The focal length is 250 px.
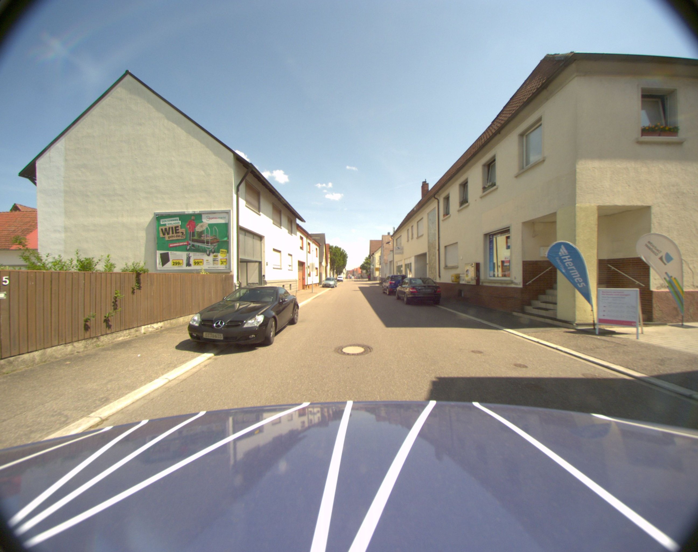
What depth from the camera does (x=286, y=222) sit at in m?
20.0

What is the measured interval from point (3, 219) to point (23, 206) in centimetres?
579

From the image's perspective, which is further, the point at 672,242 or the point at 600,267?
the point at 600,267

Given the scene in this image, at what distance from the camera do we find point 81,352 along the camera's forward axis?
4.91 m

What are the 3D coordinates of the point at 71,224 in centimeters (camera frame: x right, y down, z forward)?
(-1357, -262, 1192)

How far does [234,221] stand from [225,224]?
1.34 ft

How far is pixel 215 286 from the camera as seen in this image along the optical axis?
981 cm

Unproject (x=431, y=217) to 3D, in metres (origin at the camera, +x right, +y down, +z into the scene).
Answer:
(6.05, -4.53, 18.26)

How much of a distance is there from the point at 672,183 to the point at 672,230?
4.07ft

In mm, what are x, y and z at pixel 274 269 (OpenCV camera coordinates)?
(-5220, -653, 16732)

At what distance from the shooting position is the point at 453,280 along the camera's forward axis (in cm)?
1337

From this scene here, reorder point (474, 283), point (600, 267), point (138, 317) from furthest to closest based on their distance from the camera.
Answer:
point (474, 283) → point (600, 267) → point (138, 317)

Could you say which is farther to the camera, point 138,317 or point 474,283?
point 474,283

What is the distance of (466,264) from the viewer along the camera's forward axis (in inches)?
498

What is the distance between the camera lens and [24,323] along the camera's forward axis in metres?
4.05

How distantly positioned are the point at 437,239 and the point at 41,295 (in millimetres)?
17165

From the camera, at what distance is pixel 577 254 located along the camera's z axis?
19.9 feet

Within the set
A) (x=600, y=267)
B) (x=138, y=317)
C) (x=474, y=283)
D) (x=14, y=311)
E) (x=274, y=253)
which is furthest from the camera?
(x=274, y=253)

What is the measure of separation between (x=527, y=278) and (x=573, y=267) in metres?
2.45

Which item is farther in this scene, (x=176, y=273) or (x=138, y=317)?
(x=176, y=273)

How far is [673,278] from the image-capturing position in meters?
6.19

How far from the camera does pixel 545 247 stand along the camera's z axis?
847 cm

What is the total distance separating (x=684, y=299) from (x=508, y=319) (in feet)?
12.7
